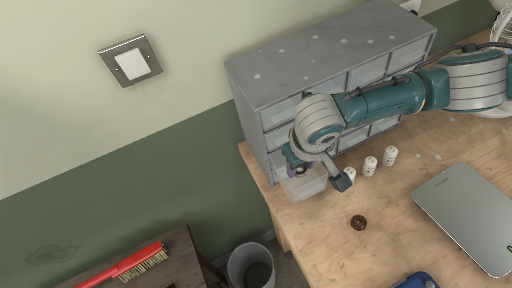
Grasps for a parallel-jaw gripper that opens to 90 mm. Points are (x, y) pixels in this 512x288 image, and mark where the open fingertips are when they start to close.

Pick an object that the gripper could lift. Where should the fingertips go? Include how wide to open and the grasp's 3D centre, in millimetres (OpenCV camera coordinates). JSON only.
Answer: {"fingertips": [[346, 217], [371, 228]], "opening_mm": 59, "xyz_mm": [236, 181, 668]}

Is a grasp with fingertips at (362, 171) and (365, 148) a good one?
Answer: No

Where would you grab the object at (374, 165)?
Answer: [[359, 163], [379, 169]]

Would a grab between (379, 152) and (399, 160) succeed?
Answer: Yes

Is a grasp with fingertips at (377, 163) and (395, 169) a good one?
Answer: No

